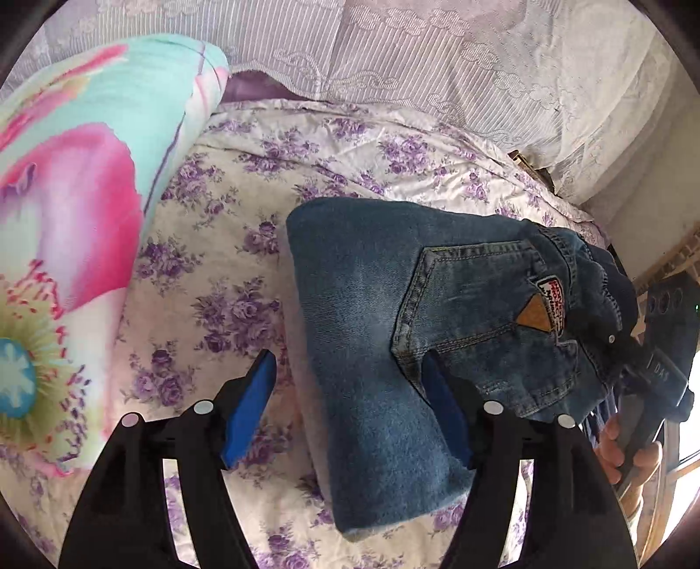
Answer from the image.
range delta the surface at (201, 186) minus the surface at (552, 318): 4.1 in.
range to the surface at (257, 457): 6.1 in.
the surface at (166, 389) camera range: 5.8 in.
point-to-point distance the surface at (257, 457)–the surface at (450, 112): 18.0 in.
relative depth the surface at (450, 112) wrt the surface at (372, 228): 6.6 in.
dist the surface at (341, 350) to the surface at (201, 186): 8.9 in.
